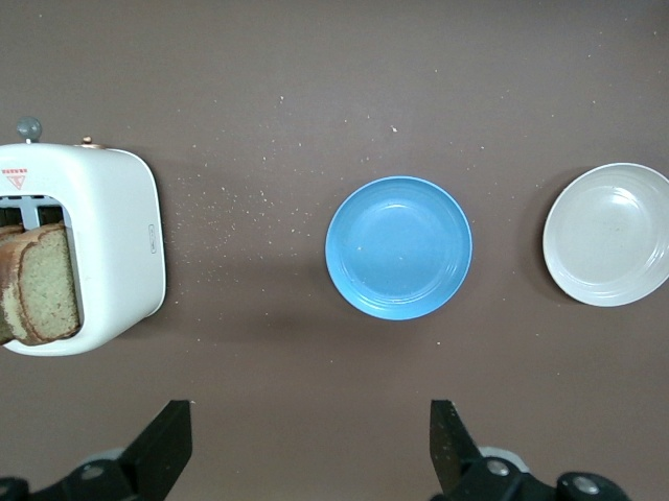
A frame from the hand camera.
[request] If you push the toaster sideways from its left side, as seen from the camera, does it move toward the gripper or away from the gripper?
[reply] toward the gripper
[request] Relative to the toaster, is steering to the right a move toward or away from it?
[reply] away from
